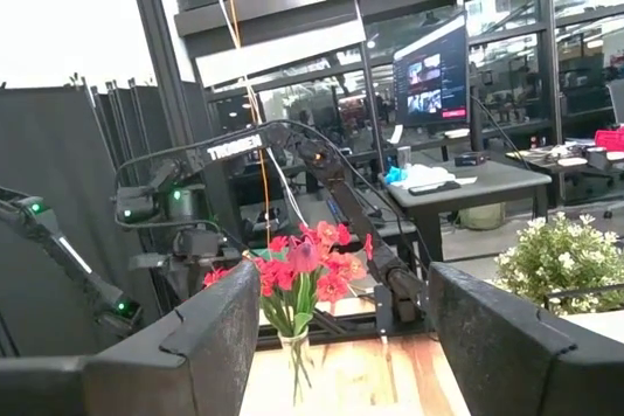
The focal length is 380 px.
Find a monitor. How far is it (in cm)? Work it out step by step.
Pixel: (430, 62)
Edge pixels: (431, 32), (431, 124)
Span in the image = 124 - 32 = 92 px
Real span ≈ 30.2 cm
Depth = focal length * real span / span in the image = 380 * 30.2 / 92 = 124.7 cm
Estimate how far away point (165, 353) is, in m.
0.059
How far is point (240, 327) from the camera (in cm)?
8.3
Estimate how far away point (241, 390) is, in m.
0.086
